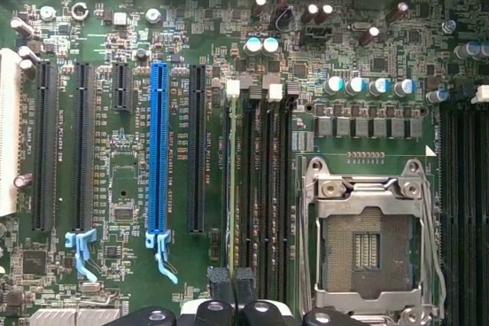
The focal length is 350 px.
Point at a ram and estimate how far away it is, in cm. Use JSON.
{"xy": [232, 190], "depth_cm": 18.7}
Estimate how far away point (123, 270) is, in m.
0.192
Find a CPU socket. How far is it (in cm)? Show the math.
Position in the image: (369, 235)
Edge pixels: (316, 256), (434, 241)
Apparent size = √((434 − 316)² + (256 − 241)²) = 119 px
Actual size ≈ 6.7 cm
Depth = focal length × actual size ÷ apparent size = 350 × 6.7 ÷ 119 = 19.7 cm
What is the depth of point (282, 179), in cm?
19.4
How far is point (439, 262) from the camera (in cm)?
19.7
